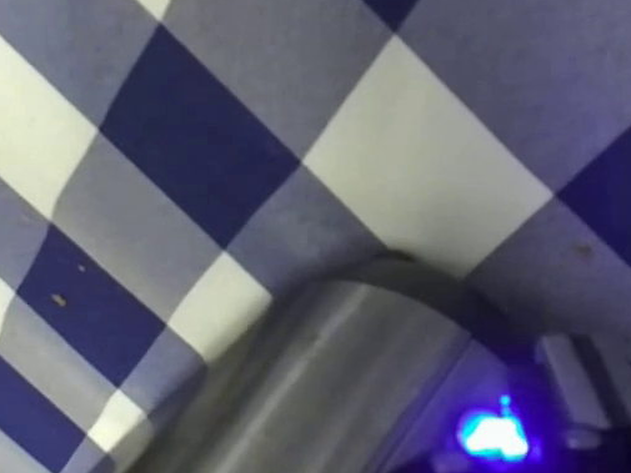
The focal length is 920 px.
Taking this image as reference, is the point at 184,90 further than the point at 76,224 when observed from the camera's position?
No

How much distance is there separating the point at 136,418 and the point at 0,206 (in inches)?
3.12

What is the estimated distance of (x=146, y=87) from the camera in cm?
22.6

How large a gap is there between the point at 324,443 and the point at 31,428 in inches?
8.32

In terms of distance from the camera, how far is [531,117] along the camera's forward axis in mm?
176

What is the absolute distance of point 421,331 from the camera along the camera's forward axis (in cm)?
18.6

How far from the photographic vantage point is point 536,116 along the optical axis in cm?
17.5

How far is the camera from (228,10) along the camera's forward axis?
202mm

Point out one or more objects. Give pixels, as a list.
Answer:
- blue light (496, 436)

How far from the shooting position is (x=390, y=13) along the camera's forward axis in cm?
18.1

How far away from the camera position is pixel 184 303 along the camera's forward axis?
0.262 m

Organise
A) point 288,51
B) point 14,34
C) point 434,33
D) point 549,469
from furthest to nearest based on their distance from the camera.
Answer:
point 14,34, point 288,51, point 434,33, point 549,469

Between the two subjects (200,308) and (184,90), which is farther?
(200,308)

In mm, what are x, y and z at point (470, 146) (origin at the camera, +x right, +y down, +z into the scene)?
(32, -18, 186)

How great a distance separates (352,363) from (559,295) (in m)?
0.049

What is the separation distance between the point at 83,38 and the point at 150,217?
4.9cm

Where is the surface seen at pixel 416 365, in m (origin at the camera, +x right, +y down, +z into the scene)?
(0.020, 0.026, 0.181)

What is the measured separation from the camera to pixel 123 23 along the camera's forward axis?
0.220 metres
